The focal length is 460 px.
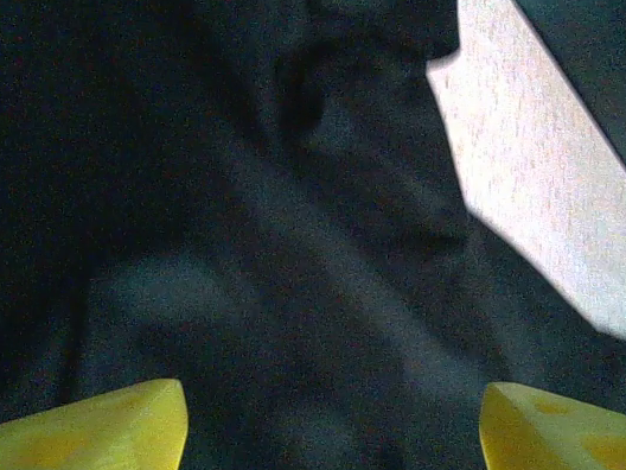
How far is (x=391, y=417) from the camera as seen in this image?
0.21m

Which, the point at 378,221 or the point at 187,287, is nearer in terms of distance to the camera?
the point at 187,287

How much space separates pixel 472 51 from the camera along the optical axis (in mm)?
280

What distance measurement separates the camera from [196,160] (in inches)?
6.07

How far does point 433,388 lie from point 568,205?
21.7cm

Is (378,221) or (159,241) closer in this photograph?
(159,241)

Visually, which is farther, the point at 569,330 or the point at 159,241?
the point at 569,330

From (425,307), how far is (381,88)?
0.11 m

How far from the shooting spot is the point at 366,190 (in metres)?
0.20

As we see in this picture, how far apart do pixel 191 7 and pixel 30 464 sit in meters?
0.14

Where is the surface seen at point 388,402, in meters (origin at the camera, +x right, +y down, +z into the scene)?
(0.035, 0.077, 0.211)

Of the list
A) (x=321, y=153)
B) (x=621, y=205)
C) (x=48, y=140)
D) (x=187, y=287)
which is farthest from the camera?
(x=621, y=205)

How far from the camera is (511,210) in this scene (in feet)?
0.99

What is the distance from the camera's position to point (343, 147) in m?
0.18

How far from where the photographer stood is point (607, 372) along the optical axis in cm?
38.0

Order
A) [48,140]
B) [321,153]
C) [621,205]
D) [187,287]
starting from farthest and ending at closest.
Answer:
[621,205]
[321,153]
[187,287]
[48,140]

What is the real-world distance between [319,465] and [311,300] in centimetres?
6.6

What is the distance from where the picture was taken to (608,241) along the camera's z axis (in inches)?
16.40

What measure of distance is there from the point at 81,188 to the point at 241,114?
0.06m

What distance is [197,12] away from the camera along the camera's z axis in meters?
0.15

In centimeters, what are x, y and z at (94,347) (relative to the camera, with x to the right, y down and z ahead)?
(-6.3, 3.2, 13.4)

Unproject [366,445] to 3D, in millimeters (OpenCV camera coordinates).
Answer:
(24, 92, 201)

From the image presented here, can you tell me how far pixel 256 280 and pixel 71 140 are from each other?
73 millimetres
